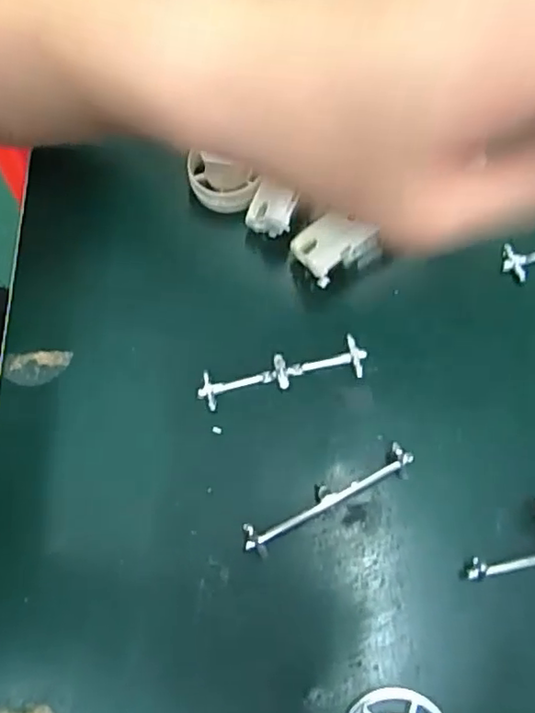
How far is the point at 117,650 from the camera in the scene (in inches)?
9.10

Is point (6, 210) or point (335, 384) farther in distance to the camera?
point (6, 210)

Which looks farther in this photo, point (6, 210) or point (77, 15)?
point (6, 210)

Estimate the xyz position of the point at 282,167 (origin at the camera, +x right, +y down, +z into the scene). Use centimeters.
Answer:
(0.4, -5.6, 18.5)

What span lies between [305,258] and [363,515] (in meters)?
0.110

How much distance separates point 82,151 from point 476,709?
29.2cm

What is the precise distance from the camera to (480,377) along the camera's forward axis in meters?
0.256

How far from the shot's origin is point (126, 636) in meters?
0.233

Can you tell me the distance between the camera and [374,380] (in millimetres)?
260

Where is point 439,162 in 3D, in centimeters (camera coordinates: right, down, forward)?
(4.5, -5.1, 16.4)

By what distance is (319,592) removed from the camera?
0.232m

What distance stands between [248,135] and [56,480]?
0.518ft

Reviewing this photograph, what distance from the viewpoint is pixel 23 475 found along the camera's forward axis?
0.249 m

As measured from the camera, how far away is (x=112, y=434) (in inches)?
10.10

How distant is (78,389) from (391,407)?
136 mm

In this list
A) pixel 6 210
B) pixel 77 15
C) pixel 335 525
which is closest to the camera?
pixel 77 15

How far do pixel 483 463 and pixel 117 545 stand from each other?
15.0 centimetres

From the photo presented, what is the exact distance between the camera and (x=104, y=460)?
0.252 meters

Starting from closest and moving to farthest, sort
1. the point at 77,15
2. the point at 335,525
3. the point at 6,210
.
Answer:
the point at 77,15
the point at 335,525
the point at 6,210

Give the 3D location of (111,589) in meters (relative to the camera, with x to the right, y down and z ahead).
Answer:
(-0.062, 0.093, 0.238)

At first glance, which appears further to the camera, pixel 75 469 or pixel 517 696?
pixel 75 469

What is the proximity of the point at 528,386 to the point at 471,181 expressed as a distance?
11.4 cm

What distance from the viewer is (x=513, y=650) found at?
0.730 ft
